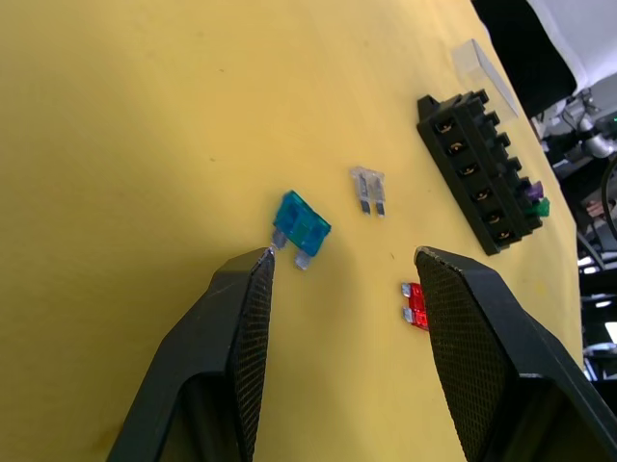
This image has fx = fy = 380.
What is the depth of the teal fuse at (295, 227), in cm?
11.7
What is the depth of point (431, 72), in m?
0.287
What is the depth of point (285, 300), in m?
0.106
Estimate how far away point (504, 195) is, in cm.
21.6
